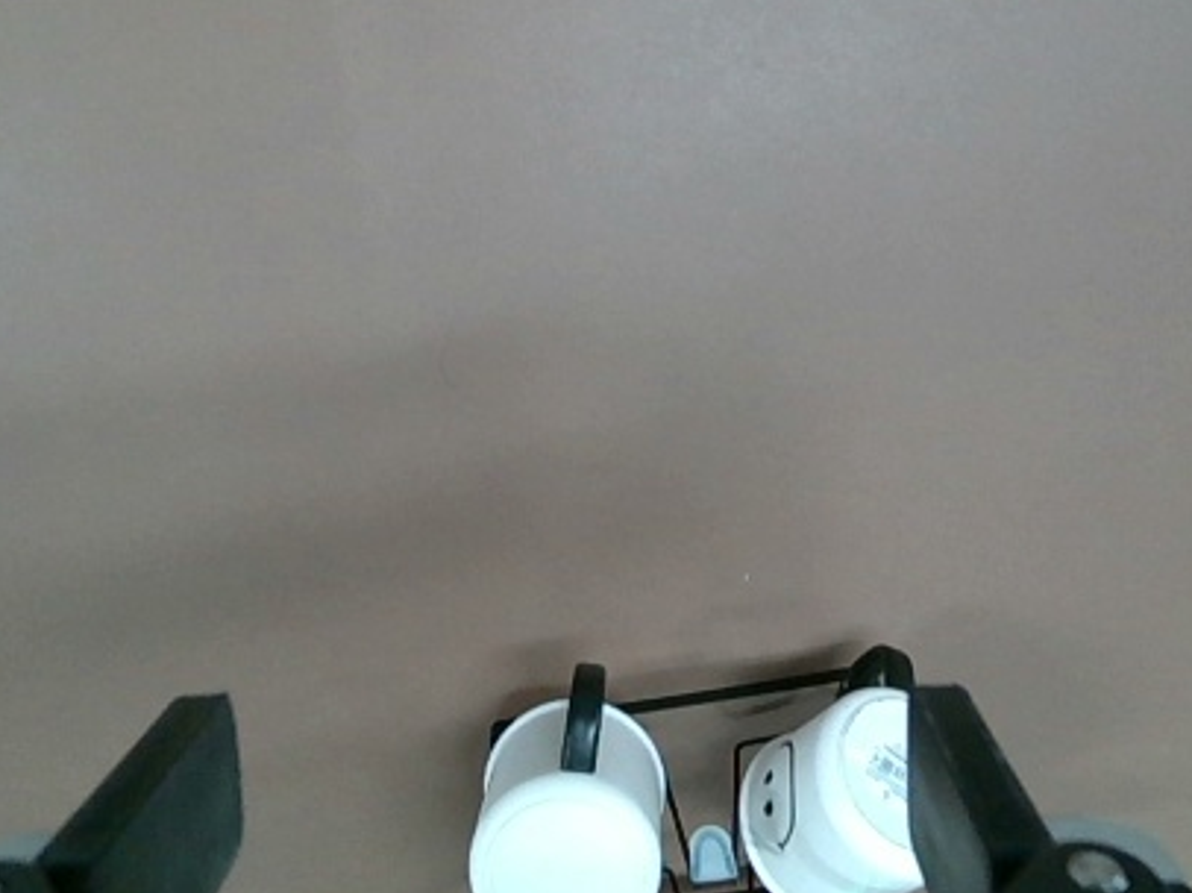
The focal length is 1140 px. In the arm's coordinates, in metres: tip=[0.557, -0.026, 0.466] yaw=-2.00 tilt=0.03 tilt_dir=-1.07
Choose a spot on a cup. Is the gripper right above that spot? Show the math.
Cup: pixel (568, 835)
Going straight down, the gripper lands at: (609, 325)
Error right in the image ≈ -0.021 m
Error up in the image ≈ -0.210 m
Image right, in the arm's axes = (cos(yaw), sin(yaw)) = (cos(-2.00), sin(-2.00)) = (-0.416, -0.909)
Image up, in the arm's axes = (-sin(yaw), cos(yaw)) = (0.909, -0.416)
Move = error right × image right + error up × image up = -0.021 × (-0.416, -0.909) + (-0.210) × (0.909, -0.416) = (-0.182, 0.106) m
Goal = tip + move = (0.557, -0.026) + (-0.182, 0.106) = (0.375, 0.080) m
Distance to move = √((-0.182)² + 0.106²) = 0.211 m
Lined up (within 0.02 m)? 0.211 ≥ 0.02, so no
